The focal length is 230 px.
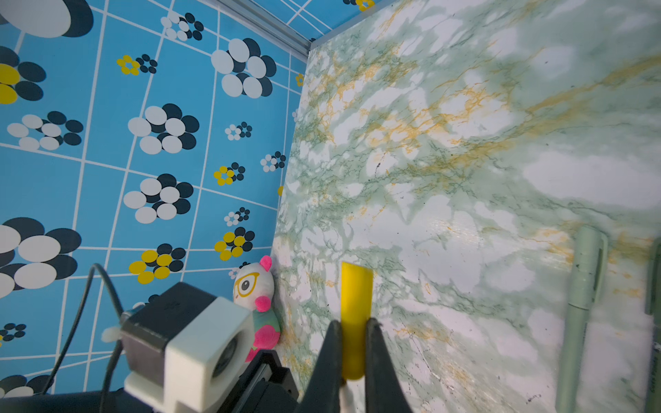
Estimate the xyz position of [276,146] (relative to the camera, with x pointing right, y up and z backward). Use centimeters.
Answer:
(-20.4, 14.4, -65.1)

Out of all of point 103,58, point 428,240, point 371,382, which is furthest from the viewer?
point 103,58

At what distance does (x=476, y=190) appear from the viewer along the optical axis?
24.7 centimetres

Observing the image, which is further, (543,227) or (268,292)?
(268,292)

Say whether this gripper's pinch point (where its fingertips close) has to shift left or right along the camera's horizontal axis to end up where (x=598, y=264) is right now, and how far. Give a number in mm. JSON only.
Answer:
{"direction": "right", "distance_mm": 186}

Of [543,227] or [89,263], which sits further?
[89,263]

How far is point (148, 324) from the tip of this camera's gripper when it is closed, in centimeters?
8.7

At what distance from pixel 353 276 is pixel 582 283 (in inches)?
7.72

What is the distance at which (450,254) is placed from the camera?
259 mm

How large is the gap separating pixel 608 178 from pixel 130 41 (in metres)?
0.718

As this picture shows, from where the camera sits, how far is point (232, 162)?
0.587m

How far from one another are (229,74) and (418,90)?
46.5 cm

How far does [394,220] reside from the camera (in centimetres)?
32.2

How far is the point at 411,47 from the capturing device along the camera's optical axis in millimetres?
335

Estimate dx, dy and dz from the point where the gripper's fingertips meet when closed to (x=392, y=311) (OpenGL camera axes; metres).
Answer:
(0.059, -0.088, -0.211)

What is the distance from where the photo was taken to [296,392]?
0.194 meters

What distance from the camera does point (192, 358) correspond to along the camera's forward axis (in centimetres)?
9.2

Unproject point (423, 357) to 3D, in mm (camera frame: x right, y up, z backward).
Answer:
(85, -171, -268)

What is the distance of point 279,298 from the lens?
54.2 centimetres

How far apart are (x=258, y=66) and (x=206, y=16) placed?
0.128 metres

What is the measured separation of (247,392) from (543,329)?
0.768 feet

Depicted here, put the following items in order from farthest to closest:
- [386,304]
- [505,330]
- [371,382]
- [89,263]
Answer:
[89,263] → [386,304] → [505,330] → [371,382]

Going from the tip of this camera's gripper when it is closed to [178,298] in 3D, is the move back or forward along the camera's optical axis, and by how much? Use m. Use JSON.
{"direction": "forward", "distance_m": 0.020}

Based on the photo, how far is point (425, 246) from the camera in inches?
11.10

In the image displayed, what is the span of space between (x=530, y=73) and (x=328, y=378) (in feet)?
0.951

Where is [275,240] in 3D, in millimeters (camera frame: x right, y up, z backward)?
(-188, -96, -593)

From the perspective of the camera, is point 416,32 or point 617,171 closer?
point 617,171
